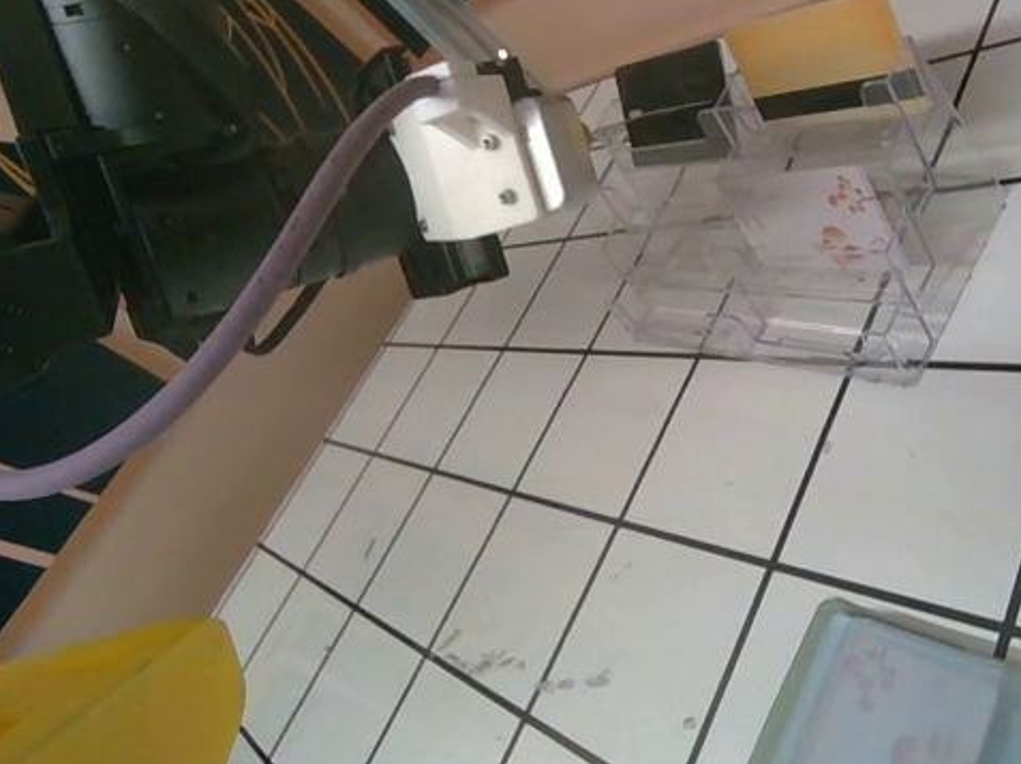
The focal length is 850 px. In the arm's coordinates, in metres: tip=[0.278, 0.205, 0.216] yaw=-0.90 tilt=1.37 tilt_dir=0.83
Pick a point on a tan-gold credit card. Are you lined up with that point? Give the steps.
Tan-gold credit card: pixel (814, 39)
Going straight down, the gripper lands: below the picture
Gap right in the picture ≈ 0.028 m
Gap up in the picture ≈ 0.298 m
Picture right, in the arm's axes = (cos(yaw), sin(yaw)) = (cos(-0.90), sin(-0.90)) = (0.622, -0.783)
Picture up, in the arm's axes = (-sin(yaw), cos(yaw)) = (0.783, 0.622)
Move = gap right × picture right + gap up × picture up = 0.028 × (0.622, -0.783) + 0.298 × (0.783, 0.622) = (0.251, 0.163) m
Target = tip + move = (0.278, 0.205) + (0.251, 0.163) = (0.529, 0.368) m
Length of the move = √(0.251² + 0.163²) = 0.299 m
Lined up (within 0.02 m)? 0.299 ≥ 0.02, so no
